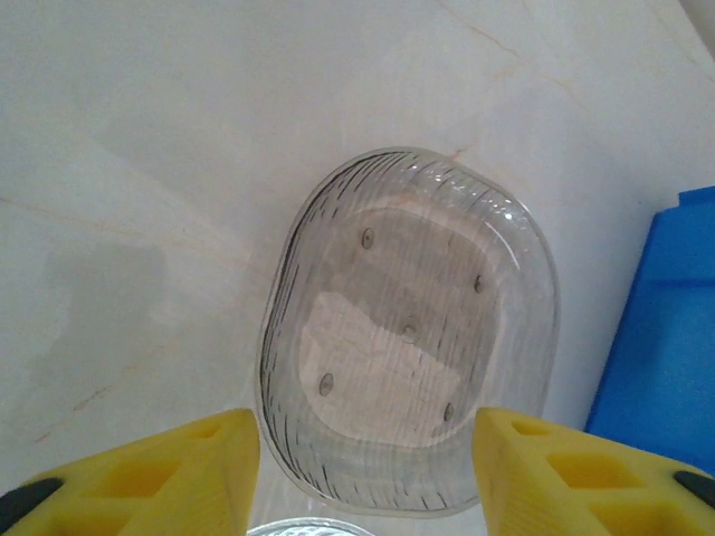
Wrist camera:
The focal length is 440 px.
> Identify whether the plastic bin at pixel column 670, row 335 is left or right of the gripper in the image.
Compared with the jaws, the plastic bin at pixel column 670, row 335 is off to the right.
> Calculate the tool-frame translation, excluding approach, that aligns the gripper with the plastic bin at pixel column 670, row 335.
The sideways and vertical offset from the gripper's axis to the plastic bin at pixel column 670, row 335 is 0.168 meters to the right and 0.064 meters down.
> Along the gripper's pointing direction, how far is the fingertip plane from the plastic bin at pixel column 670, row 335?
Along the tool axis, the plastic bin at pixel column 670, row 335 sits beyond the tool tip by 0.129 meters.
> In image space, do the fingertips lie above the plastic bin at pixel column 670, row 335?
No.
